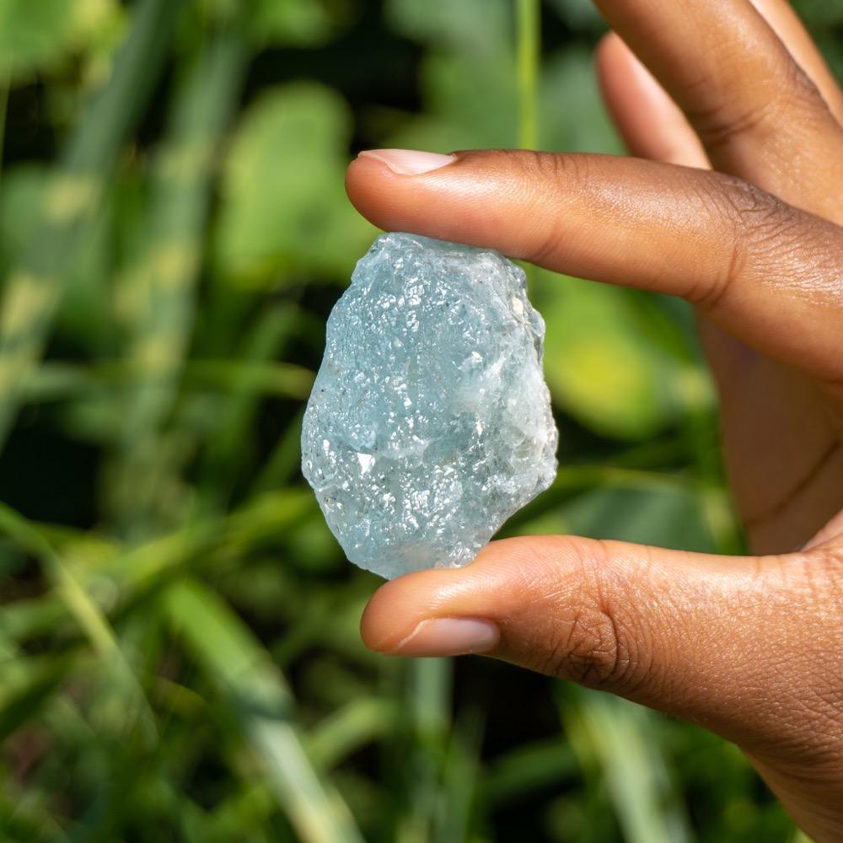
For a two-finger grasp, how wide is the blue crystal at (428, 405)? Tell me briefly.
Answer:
About 1.4 inches, judging by the image.
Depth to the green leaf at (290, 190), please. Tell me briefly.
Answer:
Approximately 15.5 inches.
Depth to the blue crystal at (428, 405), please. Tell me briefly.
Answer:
Roughly 8.3 inches from the viewpoint.
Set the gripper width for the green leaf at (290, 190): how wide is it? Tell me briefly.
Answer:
I'd say 1.6 inches.
